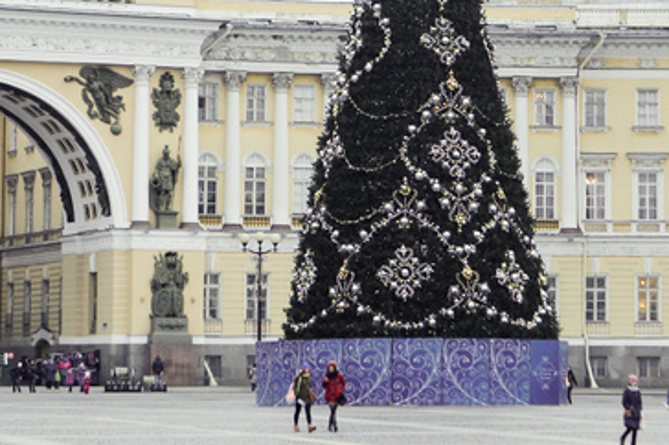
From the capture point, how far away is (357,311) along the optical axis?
161ft

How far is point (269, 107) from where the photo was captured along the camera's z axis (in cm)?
7874

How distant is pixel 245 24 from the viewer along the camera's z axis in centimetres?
7692

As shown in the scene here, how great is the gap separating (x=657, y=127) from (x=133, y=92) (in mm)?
19918

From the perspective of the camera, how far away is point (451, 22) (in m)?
50.3

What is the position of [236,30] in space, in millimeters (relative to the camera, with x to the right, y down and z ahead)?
(-3607, -7042, 76981)

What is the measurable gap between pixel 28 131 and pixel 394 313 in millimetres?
33205

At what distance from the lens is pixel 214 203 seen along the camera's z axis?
256 feet

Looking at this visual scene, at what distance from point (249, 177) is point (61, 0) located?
32.4 feet

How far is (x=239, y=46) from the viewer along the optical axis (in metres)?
77.5

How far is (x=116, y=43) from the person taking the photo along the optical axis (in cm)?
7513

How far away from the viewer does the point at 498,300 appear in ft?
163

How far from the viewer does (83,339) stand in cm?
7687

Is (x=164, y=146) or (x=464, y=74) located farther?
(x=164, y=146)

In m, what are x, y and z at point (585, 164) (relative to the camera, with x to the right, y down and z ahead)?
(9.53, -2.20, 80.06)

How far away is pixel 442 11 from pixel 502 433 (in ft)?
49.3

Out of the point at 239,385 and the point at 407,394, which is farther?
the point at 239,385

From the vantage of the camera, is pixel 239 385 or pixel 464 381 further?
pixel 239 385

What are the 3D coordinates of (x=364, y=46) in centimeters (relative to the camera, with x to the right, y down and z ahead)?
(73, -422, 5048)

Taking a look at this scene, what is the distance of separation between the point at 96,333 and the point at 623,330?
19.8 metres

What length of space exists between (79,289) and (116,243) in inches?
160
